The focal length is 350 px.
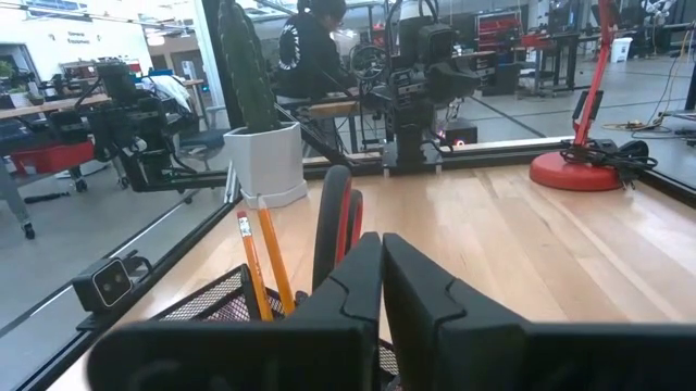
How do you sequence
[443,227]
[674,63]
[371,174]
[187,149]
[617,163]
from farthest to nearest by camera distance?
[674,63]
[187,149]
[371,174]
[617,163]
[443,227]

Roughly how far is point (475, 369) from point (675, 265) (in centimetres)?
46.4

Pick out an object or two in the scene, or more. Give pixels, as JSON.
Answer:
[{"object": "person", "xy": [310, 49]}]

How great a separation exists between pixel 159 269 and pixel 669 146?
4290mm

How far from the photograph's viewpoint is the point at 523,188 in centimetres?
60.3

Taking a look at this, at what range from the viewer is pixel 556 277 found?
1.229 feet

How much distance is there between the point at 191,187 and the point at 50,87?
3.875 metres

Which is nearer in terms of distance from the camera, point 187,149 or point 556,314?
point 556,314

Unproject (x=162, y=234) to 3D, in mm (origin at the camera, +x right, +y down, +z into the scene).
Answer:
(-1487, 321, 2827)

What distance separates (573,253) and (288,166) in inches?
18.09

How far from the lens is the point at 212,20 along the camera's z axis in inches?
25.92

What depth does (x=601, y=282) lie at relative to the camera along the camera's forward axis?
14.05 inches

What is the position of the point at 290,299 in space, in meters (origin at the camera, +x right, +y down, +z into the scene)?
(-0.036, 0.066, 0.223)

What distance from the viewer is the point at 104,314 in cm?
39.5

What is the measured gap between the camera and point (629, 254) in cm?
39.5

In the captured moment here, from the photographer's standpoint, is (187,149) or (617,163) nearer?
(617,163)

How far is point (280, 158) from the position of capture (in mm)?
633

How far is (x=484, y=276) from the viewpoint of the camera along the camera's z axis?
0.392 meters
